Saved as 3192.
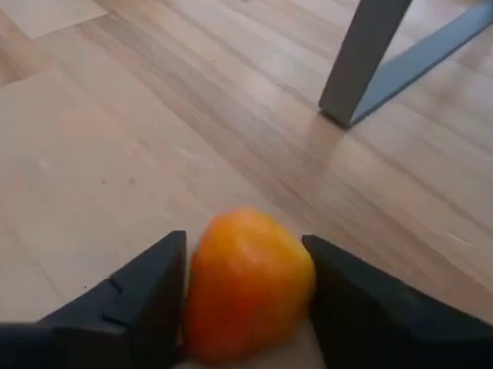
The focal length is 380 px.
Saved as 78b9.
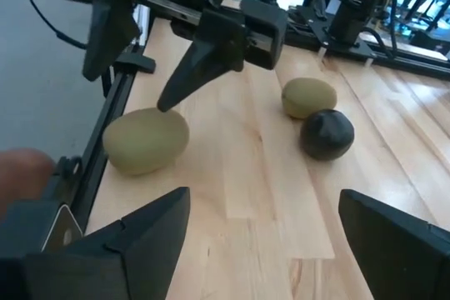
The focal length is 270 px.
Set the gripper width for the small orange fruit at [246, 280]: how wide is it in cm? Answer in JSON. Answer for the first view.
{"result_cm": 3.0}
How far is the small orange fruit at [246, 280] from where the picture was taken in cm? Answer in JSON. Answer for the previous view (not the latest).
{"result_cm": 8.4}
